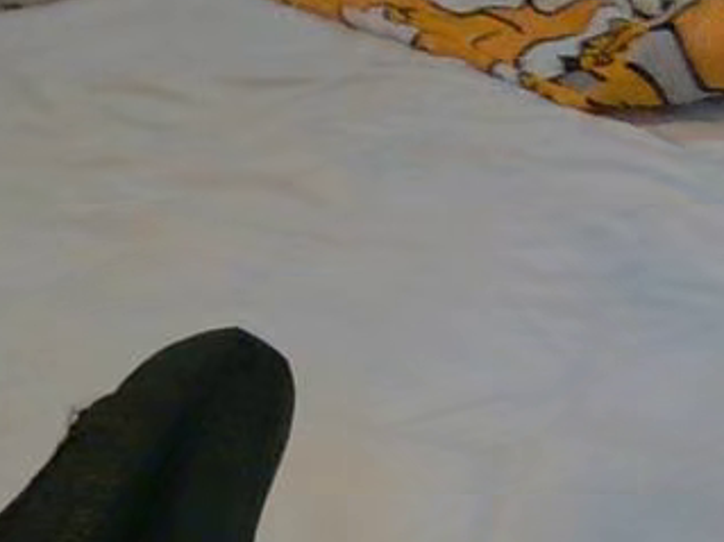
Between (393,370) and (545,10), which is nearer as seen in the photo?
(393,370)

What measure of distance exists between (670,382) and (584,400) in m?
0.045

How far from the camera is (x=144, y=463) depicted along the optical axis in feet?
0.241

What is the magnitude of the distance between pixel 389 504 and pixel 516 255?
0.206 m

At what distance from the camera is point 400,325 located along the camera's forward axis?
1.669 feet

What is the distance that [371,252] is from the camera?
1.904 ft

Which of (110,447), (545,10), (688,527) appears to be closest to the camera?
(110,447)

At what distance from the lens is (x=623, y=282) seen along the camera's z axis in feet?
1.680

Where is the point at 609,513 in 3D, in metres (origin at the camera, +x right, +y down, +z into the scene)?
(0.105, 0.103, 0.378)

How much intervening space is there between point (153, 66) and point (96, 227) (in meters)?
0.327

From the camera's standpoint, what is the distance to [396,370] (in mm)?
476

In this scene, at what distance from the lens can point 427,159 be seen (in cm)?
67.9

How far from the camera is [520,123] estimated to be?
2.319 feet

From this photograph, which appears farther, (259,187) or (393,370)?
(259,187)

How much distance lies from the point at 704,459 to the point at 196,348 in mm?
352

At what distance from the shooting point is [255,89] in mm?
858

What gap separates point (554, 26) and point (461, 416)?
1.669ft

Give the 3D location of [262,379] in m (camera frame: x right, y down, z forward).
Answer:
(-0.010, 0.011, 0.098)

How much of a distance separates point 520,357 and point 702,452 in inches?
4.24

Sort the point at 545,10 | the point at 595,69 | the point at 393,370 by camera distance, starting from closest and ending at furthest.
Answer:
the point at 393,370 → the point at 595,69 → the point at 545,10

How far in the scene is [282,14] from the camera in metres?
1.029

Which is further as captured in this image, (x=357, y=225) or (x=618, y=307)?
(x=357, y=225)

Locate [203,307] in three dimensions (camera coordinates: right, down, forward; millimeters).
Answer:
(-89, 22, 554)
